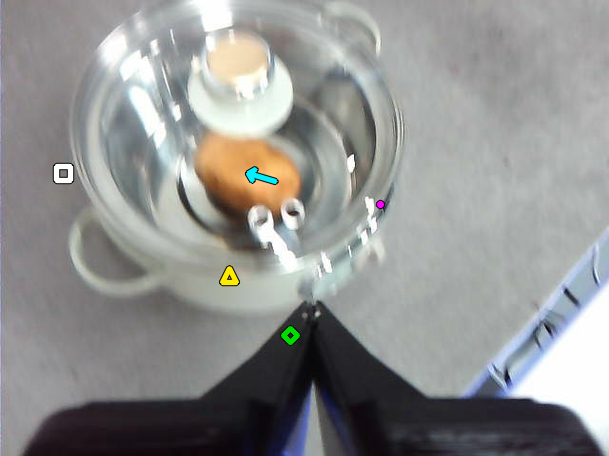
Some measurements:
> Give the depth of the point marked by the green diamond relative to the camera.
approx. 105 mm
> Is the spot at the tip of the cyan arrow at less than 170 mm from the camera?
nope
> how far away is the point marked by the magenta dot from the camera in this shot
approx. 311 mm
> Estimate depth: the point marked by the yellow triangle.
approx. 281 mm
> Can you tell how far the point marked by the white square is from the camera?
approx. 449 mm
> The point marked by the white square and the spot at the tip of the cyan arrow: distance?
approx. 226 mm
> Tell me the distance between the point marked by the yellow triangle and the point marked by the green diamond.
approx. 183 mm
